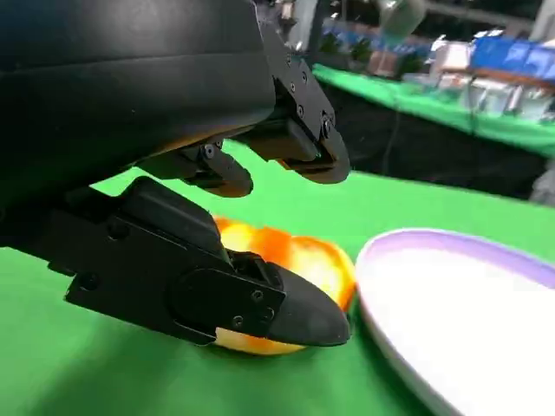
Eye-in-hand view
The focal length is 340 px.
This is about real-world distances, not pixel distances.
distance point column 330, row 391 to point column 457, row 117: 0.802 meters.
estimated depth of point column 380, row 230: 0.322 meters.
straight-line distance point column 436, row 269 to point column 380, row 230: 0.074 meters.
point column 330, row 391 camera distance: 0.152 meters.
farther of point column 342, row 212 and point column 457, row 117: Point column 457, row 117.
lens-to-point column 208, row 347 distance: 0.162 meters.
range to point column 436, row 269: 0.257 meters.
